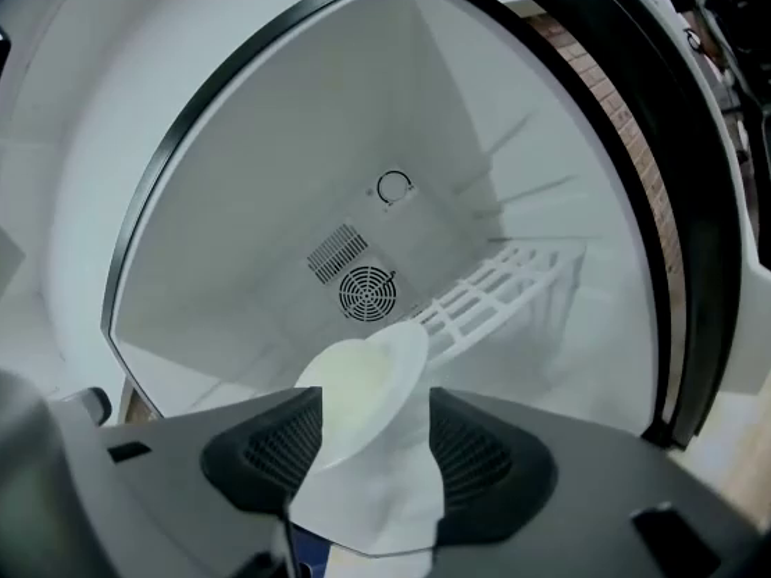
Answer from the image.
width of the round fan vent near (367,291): 8.1 cm.
